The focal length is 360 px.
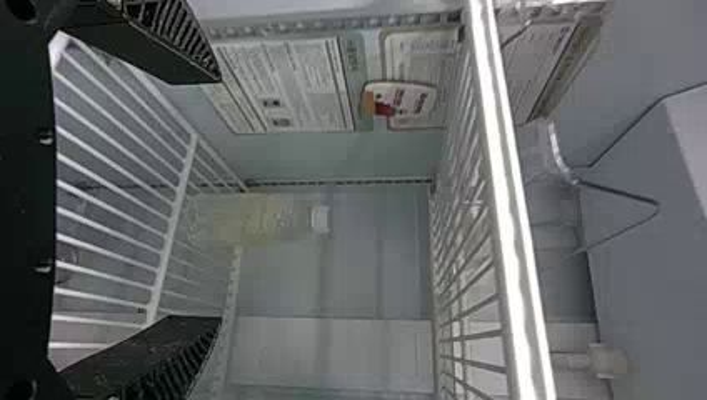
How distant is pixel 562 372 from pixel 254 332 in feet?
1.264

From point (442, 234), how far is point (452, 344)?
11.9cm

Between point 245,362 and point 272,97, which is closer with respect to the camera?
point 272,97

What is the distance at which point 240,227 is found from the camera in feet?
1.257

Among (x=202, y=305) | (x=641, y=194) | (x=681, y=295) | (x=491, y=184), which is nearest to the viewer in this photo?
(x=491, y=184)

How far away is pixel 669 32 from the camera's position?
0.891 ft

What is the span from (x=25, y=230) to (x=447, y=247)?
0.335 metres

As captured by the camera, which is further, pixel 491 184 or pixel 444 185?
pixel 444 185

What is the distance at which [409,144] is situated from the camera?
428 mm

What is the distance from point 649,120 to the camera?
13.91 inches

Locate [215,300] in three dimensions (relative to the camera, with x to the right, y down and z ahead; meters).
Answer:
(-0.184, 0.132, 0.464)

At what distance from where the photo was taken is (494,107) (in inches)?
7.25

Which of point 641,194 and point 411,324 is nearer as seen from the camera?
point 641,194

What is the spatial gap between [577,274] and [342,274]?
0.313 metres

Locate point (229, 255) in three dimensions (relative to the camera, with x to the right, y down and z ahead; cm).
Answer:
(-18.0, 8.0, 50.0)

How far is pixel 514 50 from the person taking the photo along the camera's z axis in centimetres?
29.2

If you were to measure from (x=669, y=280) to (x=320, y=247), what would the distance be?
394 mm

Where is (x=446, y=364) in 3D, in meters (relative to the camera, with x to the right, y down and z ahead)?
(0.101, 0.194, 0.421)

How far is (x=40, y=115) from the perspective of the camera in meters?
0.075

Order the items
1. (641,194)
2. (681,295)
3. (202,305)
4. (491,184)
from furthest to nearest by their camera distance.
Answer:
(202,305) > (641,194) > (681,295) > (491,184)

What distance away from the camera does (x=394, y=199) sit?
0.544 metres

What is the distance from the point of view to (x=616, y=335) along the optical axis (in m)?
0.399

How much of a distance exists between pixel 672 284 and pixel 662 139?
0.437ft
